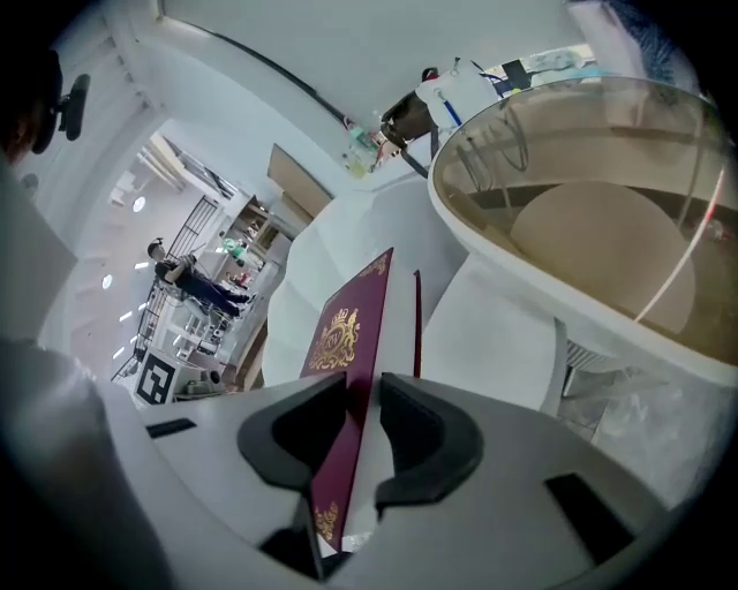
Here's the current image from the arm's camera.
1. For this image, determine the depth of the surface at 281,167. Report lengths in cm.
120 cm.
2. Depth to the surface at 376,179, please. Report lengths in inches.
35 in.
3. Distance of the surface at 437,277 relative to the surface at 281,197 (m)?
2.13 m.
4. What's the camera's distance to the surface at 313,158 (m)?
0.95 m.
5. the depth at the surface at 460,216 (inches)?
7 in.
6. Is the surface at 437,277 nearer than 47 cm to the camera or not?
Yes.
